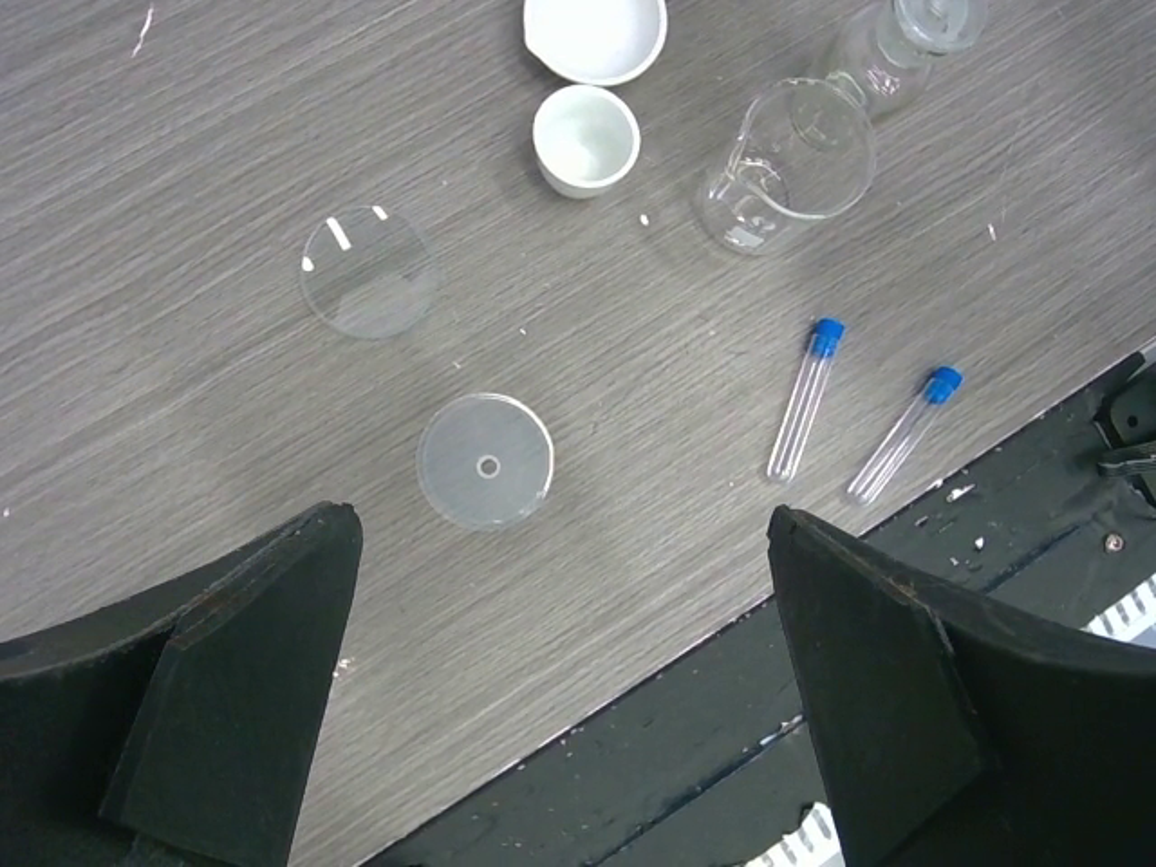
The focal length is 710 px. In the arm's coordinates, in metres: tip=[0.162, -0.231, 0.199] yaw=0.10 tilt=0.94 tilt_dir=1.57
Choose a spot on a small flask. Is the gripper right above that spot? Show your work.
Small flask: at (880, 58)
Where the gripper would land: (513, 498)
Gap right in the picture ≈ 0.147 m
Gap up in the picture ≈ 0.181 m
Picture right, in the arm's axes = (cos(yaw), sin(yaw)) = (cos(0.10), sin(0.10)) = (0.995, 0.100)
Picture up, in the arm's axes = (-sin(yaw), cos(yaw)) = (-0.100, 0.995)
Move = gap right · picture right + gap up · picture up = 0.147 · (0.995, 0.100) + 0.181 · (-0.100, 0.995) = (0.128, 0.195) m
Target = tip + move = (0.162, -0.231) + (0.128, 0.195) = (0.290, -0.036) m
Length of the move = √(0.128² + 0.195²) = 0.233 m
Lined up (within 0.02 m)? 0.233 ≥ 0.02, so no
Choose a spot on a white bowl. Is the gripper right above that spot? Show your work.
White bowl: at (600, 44)
Where the gripper would land: (513, 498)
Gap right in the picture ≈ 0.038 m
Gap up in the picture ≈ 0.209 m
Picture right, in the arm's axes = (cos(yaw), sin(yaw)) = (cos(0.10), sin(0.10)) = (0.995, 0.100)
Picture up, in the arm's axes = (-sin(yaw), cos(yaw)) = (-0.100, 0.995)
Move = gap right · picture right + gap up · picture up = 0.038 · (0.995, 0.100) + 0.209 · (-0.100, 0.995) = (0.017, 0.212) m
Target = tip + move = (0.162, -0.231) + (0.017, 0.212) = (0.179, -0.019) m
Length of the move = √(0.017² + 0.212²) = 0.213 m
Lined up (within 0.02 m)? 0.213 ≥ 0.02, so no
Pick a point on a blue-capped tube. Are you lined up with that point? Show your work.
Blue-capped tube: at (813, 378)
Where the gripper would land: (513, 498)
Gap right in the picture ≈ 0.147 m
Gap up in the picture ≈ 0.058 m
Picture right, in the arm's axes = (cos(yaw), sin(yaw)) = (cos(0.10), sin(0.10)) = (0.995, 0.100)
Picture up, in the arm's axes = (-sin(yaw), cos(yaw)) = (-0.100, 0.995)
Move = gap right · picture right + gap up · picture up = 0.147 · (0.995, 0.100) + 0.058 · (-0.100, 0.995) = (0.140, 0.072) m
Target = tip + move = (0.162, -0.231) + (0.140, 0.072) = (0.302, -0.159) m
Length of the move = √(0.140² + 0.072²) = 0.157 m
Lined up (within 0.02 m)? 0.157 ≥ 0.02, so no
